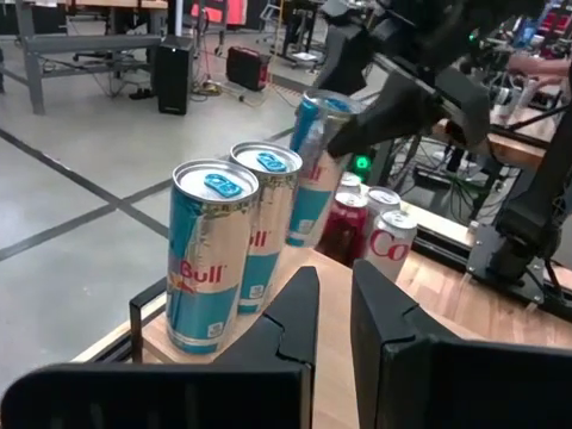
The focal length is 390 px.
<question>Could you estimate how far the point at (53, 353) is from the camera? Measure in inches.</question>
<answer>53.0 in from the camera.</answer>
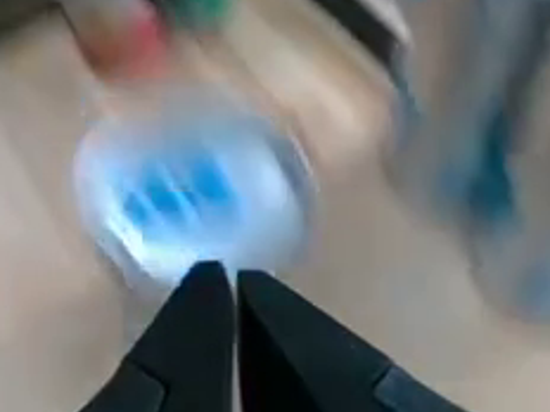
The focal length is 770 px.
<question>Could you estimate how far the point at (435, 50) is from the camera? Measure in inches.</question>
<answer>9.7 in from the camera.</answer>
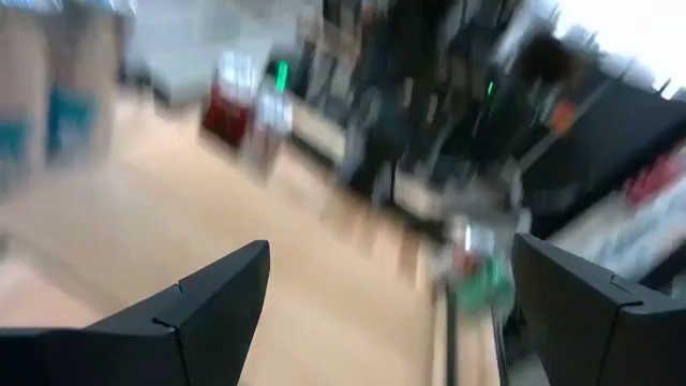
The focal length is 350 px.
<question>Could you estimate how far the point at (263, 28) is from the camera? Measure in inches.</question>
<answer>130.4 in from the camera.</answer>
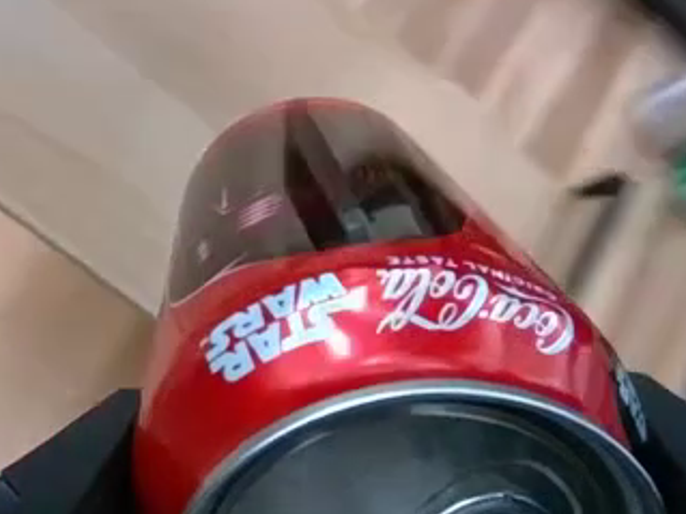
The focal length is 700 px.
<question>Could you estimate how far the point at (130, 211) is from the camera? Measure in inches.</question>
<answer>11.8 in from the camera.</answer>
